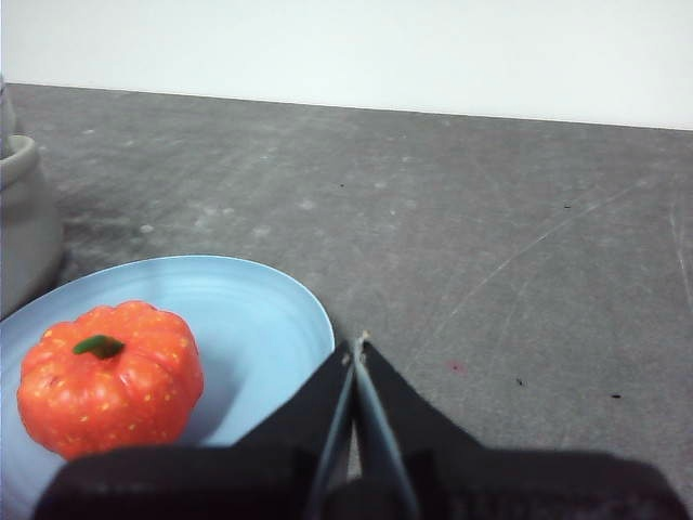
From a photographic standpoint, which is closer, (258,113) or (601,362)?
(601,362)

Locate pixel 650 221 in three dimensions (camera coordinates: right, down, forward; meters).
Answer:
(0.268, -0.034, 0.447)

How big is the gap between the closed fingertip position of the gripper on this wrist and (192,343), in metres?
0.141

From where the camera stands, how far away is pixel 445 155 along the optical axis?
1.916ft

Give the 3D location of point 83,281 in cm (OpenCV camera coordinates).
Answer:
(-17.9, 1.5, 32.3)

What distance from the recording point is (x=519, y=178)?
1.732 ft

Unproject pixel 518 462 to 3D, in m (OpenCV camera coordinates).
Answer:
(0.018, 0.023, 0.056)

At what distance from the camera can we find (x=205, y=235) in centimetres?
42.4

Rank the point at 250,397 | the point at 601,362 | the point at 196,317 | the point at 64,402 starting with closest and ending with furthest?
the point at 64,402 → the point at 250,397 → the point at 601,362 → the point at 196,317

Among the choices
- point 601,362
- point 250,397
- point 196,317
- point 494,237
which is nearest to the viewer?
point 250,397

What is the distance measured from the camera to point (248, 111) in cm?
73.1

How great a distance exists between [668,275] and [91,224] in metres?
0.478

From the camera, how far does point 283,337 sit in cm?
30.8

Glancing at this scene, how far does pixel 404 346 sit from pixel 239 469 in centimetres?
26.3

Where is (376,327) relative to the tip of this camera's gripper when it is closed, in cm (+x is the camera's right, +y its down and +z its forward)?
(1.4, 2.0, 19.2)

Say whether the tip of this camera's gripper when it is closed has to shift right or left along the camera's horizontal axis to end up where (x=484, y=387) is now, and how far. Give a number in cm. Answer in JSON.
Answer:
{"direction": "right", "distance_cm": 7.5}

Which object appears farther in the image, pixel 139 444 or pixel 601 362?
pixel 601 362

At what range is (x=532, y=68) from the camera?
67.8 cm

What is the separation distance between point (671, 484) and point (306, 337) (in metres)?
0.202

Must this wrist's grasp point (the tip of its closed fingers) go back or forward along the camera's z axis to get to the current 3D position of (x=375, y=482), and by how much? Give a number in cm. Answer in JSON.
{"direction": "back", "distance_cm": 6.2}

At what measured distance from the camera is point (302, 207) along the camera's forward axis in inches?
18.48

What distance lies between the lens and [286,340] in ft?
1.001

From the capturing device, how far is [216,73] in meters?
0.780

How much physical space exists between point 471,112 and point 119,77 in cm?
57.9

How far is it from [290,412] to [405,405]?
0.070ft

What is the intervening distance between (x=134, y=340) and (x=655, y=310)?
13.01 inches

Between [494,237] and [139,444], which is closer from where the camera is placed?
[139,444]
